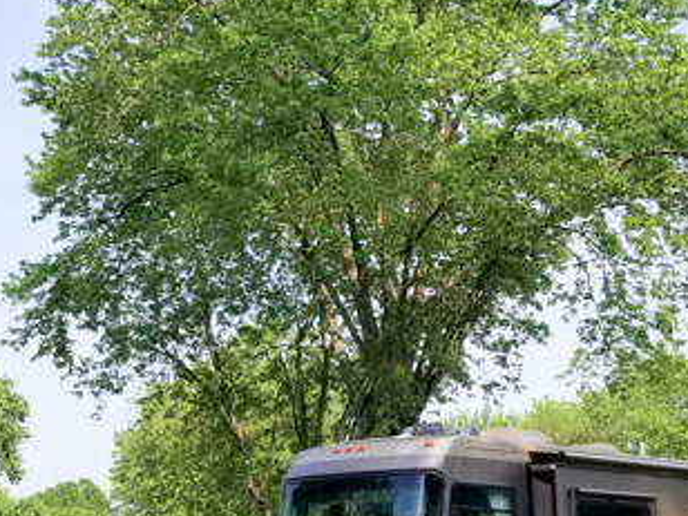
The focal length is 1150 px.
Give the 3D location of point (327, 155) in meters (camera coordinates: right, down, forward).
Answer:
(-0.32, -1.81, 20.47)

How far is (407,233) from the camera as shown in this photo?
2111 cm

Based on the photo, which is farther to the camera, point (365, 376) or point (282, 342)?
point (282, 342)

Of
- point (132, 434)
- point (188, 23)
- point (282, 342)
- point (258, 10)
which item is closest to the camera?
point (258, 10)

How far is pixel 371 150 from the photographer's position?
21.4 metres

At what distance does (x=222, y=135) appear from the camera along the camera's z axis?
19142 millimetres

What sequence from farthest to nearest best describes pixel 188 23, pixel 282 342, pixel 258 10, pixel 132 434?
pixel 132 434 → pixel 282 342 → pixel 188 23 → pixel 258 10

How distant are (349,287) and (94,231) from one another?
220 inches

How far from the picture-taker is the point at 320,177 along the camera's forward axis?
67.1 feet

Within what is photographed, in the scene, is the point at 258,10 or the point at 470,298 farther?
the point at 470,298

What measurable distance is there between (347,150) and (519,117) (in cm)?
299

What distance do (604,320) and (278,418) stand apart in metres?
17.9

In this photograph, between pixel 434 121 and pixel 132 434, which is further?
pixel 132 434

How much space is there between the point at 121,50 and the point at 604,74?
9.03 meters

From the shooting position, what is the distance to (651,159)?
21245 mm

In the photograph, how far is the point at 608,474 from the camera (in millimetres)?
14939

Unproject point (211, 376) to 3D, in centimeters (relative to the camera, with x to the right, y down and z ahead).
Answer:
(-385, 341, 3276)

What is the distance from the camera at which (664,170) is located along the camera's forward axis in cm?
2121

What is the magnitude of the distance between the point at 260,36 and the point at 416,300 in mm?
6888

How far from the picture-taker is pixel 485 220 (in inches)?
808

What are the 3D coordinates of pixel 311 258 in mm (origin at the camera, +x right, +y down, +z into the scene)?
(-650, 7, 22374)

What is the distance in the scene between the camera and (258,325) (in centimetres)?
2833

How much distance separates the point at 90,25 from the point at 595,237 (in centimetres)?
1037
